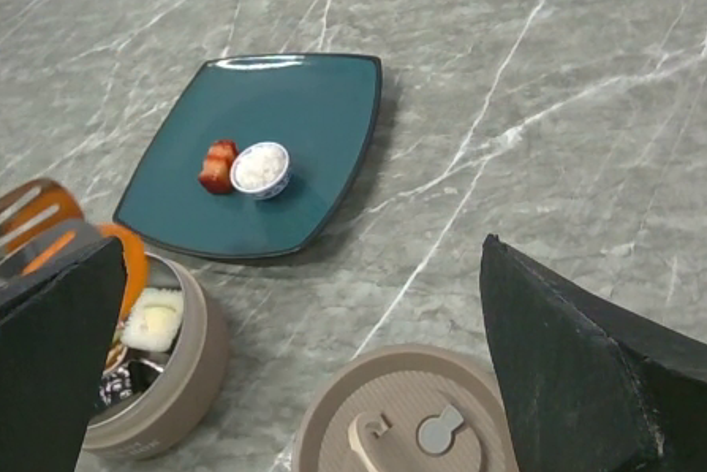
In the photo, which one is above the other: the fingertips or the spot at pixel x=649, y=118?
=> the spot at pixel x=649, y=118
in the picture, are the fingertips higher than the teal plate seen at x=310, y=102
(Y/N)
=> N
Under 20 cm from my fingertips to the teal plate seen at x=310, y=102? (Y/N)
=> N
